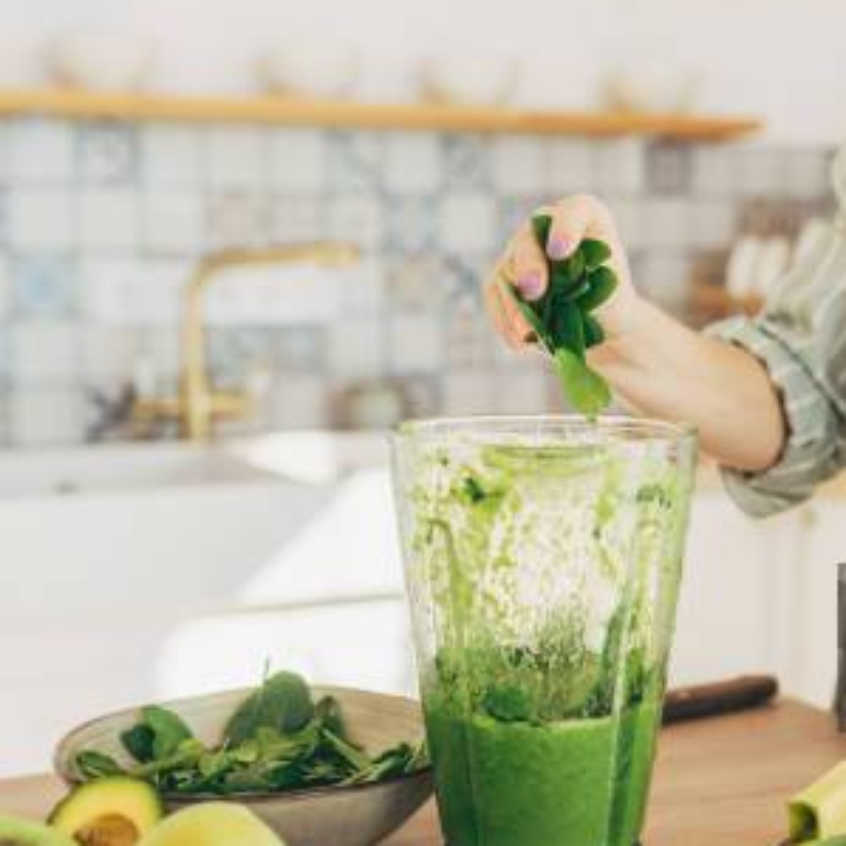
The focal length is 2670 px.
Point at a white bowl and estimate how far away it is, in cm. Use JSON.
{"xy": [304, 807], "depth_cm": 122.3}
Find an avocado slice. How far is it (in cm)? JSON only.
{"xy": [108, 819], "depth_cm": 115.7}
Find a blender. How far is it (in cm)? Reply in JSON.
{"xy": [541, 655], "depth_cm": 117.1}
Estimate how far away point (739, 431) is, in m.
1.638
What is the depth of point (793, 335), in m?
1.692
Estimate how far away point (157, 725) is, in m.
1.304
